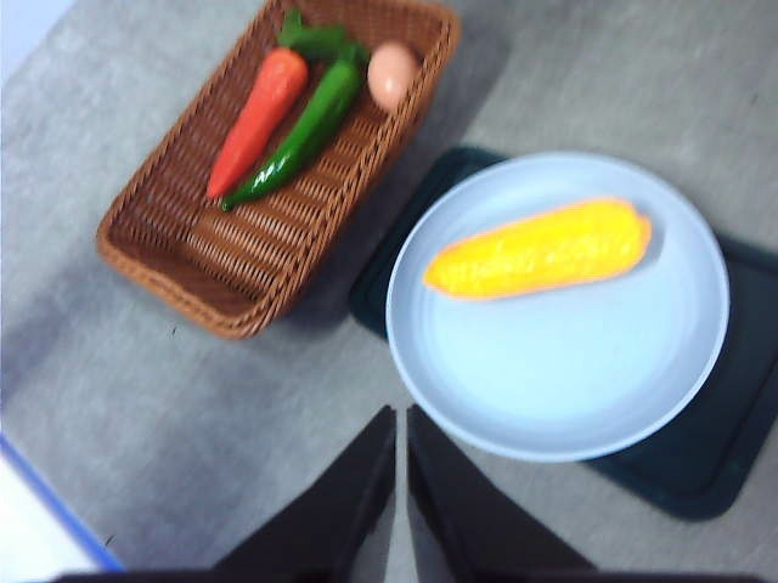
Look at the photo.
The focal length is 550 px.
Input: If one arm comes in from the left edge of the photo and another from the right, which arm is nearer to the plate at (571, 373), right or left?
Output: Right
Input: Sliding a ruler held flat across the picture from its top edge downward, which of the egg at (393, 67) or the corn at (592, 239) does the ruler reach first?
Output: The egg
